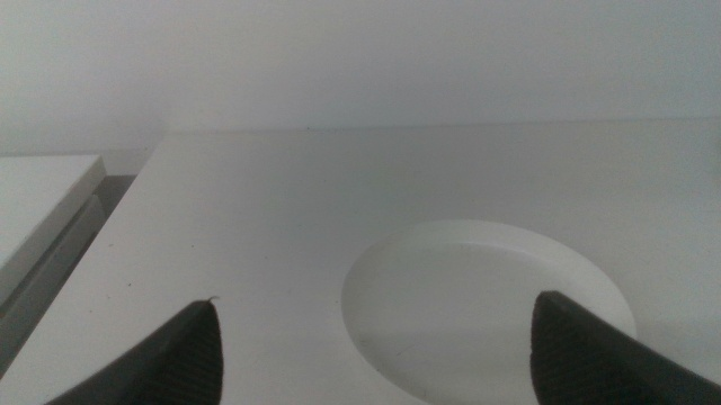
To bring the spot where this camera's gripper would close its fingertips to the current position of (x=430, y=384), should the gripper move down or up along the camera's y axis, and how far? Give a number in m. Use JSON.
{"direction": "down", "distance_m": 0.077}

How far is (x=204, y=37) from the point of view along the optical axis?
1.897 ft

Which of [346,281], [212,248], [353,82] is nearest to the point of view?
[346,281]

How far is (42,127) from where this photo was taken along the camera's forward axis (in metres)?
0.63

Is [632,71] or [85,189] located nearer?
[85,189]

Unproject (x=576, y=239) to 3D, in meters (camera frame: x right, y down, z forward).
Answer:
(0.181, 0.031, 0.430)

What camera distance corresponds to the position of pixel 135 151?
25.61 inches

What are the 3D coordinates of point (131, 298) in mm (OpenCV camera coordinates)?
(-169, 71, 378)

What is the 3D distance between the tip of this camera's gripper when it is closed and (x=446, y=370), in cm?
21.3

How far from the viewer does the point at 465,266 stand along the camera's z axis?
1.315 ft

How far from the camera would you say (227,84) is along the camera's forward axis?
609 millimetres

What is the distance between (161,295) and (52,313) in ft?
0.25

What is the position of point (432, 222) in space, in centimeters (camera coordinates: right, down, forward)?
(6.0, 1.6, 42.4)

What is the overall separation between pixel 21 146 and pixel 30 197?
6.74 inches

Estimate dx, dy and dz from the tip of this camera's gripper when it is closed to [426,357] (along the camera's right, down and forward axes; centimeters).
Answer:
(3.8, 6.6, 20.3)

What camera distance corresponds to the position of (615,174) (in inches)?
20.71

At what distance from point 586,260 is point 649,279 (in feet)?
0.18

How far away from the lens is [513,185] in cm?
51.3

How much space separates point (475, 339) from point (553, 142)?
1.130 feet

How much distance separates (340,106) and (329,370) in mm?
384

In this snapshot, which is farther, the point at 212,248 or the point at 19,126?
the point at 19,126

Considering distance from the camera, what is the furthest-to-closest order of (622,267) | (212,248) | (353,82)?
(353,82) → (212,248) → (622,267)

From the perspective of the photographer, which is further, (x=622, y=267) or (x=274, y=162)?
(x=274, y=162)

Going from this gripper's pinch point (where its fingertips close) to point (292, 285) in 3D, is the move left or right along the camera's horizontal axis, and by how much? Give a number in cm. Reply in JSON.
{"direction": "left", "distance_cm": 5.5}

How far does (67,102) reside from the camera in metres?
0.61

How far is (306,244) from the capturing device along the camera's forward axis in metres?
0.43

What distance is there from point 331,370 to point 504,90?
1.439 feet
